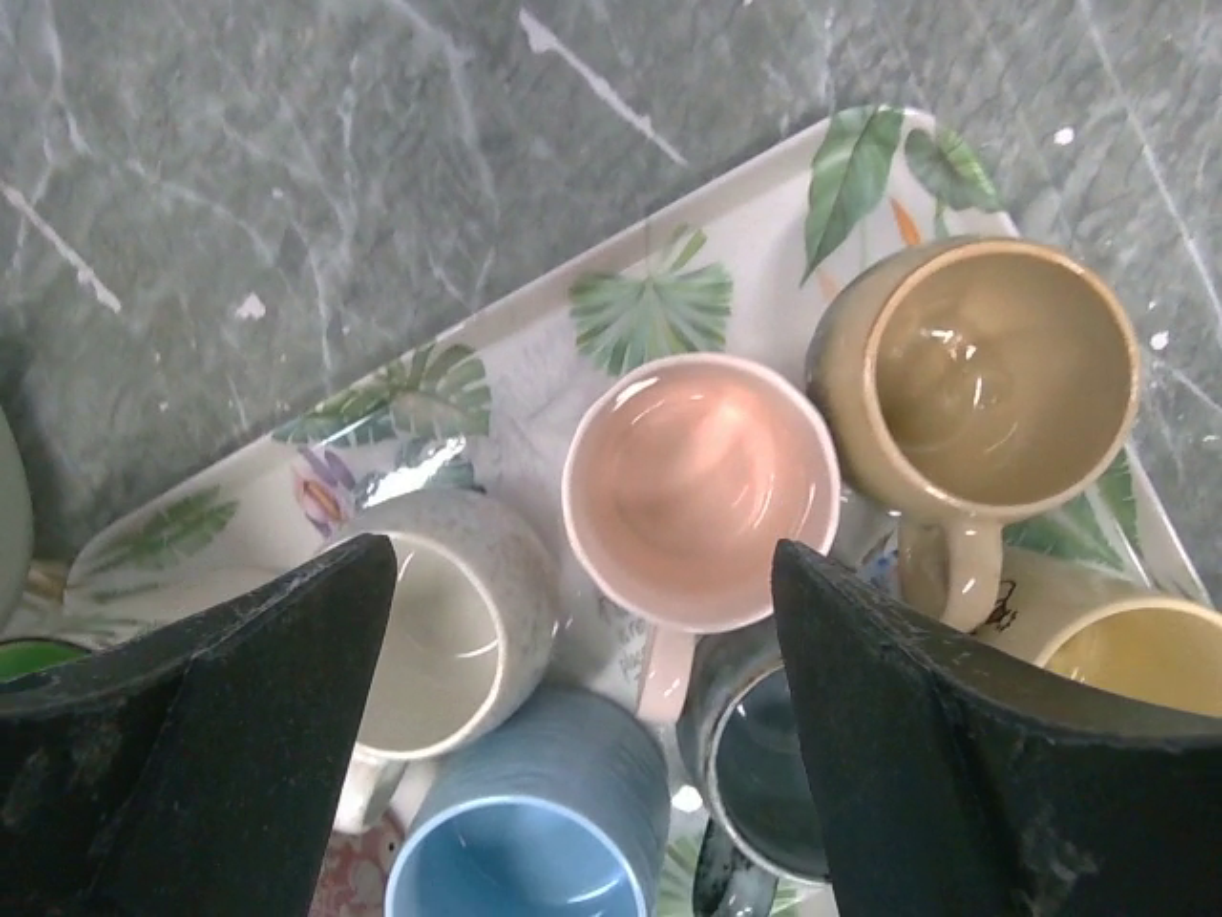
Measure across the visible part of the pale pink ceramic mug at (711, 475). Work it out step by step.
Physical size ≈ 8.7 cm
Endpoints: (606, 593), (791, 386)
Apparent size = sqrt((791 - 606)^2 + (593 - 386)^2) = 278 px
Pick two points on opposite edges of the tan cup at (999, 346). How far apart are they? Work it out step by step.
Physical size ≈ 9.4 cm
Endpoints: (877, 499), (1071, 258)
Apparent size = sqrt((1071 - 877)^2 + (499 - 258)^2) = 309 px
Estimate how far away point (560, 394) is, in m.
0.33
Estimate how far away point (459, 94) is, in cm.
33.0
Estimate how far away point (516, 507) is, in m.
0.33
